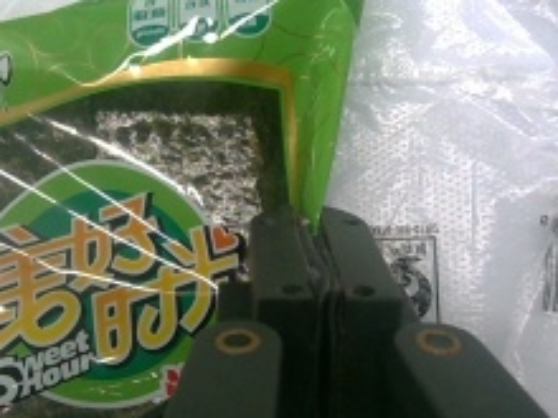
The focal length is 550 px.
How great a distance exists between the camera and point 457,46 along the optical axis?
0.125m

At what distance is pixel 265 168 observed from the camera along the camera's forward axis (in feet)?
0.307

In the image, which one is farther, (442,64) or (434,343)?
(442,64)

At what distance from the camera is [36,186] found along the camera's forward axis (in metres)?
0.091

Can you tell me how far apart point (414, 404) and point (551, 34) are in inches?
3.64

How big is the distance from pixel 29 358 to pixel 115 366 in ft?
0.047

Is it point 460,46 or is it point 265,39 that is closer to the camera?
point 265,39

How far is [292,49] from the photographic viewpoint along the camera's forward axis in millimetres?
92

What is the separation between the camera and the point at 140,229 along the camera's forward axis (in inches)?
3.56

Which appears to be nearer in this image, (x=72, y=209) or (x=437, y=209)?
(x=72, y=209)

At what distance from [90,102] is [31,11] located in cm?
6.6

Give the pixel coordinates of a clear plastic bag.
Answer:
(531,82)

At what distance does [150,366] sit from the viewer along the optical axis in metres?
0.088

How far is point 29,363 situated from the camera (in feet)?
0.289

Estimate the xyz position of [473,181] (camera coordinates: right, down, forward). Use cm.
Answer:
(4.1, -0.6, 11.9)

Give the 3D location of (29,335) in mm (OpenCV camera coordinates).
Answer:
(-41, 21, 89)

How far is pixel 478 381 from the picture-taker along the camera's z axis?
0.210 feet
